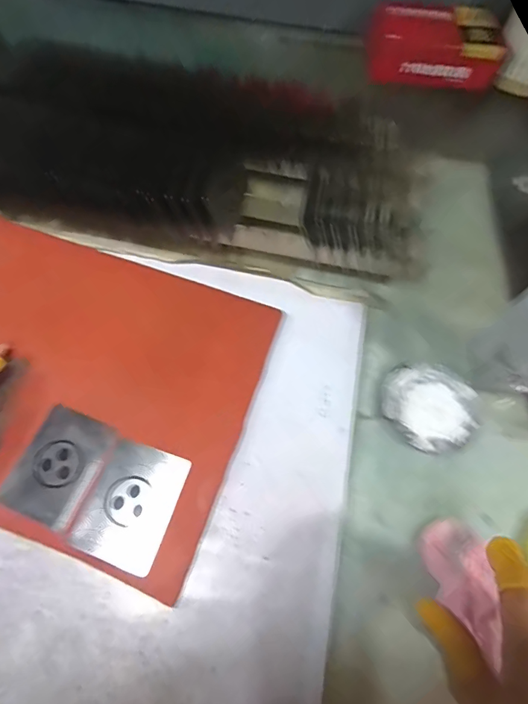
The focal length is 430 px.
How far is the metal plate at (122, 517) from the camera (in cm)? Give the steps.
Edge pixels: (152, 447), (105, 563)
Physical size ≈ 9.7 cm
Apparent size = √((152 - 105)² + (563 - 447)²) = 125 px
Distance from the camera = focal length · physical size / apparent size = 430 · 9.7 / 125 = 33.4 cm
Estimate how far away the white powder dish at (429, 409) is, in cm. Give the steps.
Edge pixels: (379, 407), (476, 407)
Physical size ≈ 8.6 cm
Apparent size = 476 - 379 = 97 px
Distance from the camera = focal length · physical size / apparent size = 430 · 8.6 / 97 = 38.1 cm
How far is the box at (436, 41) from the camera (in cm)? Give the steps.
Edge pixels: (366, 41), (508, 51)
Physical size ≈ 19.3 cm
Apparent size = √((508 - 366)² + (51 - 41)²) = 142 px
Distance from the camera = focal length · physical size / apparent size = 430 · 19.3 / 142 = 58.4 cm
